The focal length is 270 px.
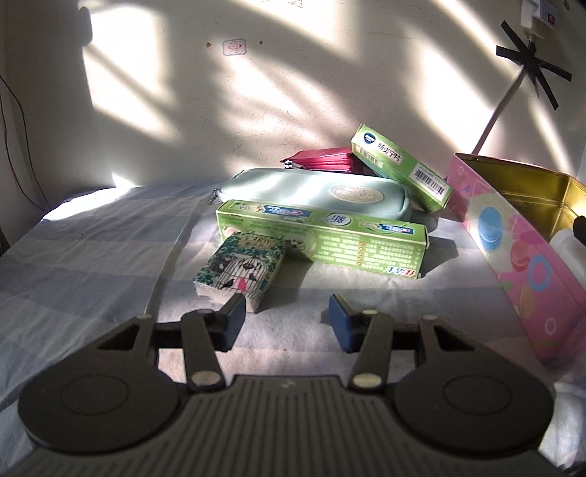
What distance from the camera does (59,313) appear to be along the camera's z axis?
0.20 m

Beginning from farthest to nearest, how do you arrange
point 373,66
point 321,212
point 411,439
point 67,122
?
point 67,122 → point 373,66 → point 321,212 → point 411,439

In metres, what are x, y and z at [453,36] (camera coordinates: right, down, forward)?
(0.249, -0.296, 0.266)

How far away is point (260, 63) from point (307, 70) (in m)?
0.07

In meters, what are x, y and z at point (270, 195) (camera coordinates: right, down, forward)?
(-0.016, -0.042, 0.288)

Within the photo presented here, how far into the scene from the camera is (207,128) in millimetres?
392

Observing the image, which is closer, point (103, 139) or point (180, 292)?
point (180, 292)

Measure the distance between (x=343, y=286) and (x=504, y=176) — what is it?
13.74 inches

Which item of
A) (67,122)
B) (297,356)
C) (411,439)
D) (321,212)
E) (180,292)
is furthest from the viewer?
(67,122)

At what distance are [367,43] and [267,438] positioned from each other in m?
0.41

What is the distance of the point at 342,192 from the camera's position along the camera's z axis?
0.28 meters

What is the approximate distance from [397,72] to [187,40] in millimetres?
310

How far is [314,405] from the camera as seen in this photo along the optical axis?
0.173 feet

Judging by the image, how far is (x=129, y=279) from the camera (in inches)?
9.49

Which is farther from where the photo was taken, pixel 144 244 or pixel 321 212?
pixel 144 244

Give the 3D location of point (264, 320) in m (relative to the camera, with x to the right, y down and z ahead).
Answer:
(-0.016, 0.064, 0.200)

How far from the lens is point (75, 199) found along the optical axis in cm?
42.8

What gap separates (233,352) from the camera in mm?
177

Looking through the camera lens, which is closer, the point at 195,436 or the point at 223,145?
the point at 195,436

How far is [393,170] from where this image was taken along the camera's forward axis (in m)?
0.27

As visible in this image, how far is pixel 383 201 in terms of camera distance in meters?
0.26

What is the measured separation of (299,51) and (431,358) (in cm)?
38.4

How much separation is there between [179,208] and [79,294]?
184mm
